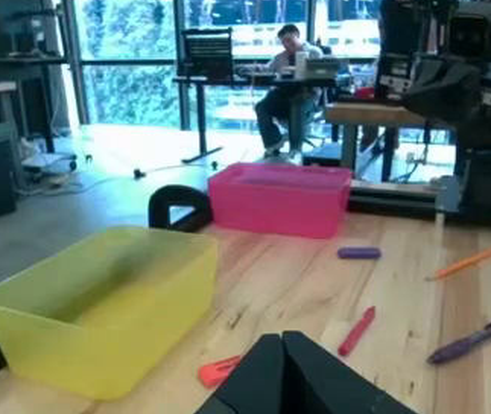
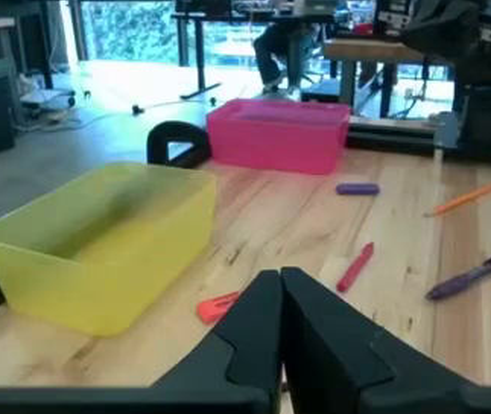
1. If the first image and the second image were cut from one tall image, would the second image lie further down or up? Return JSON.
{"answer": "down"}
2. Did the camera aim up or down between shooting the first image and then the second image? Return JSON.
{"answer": "down"}
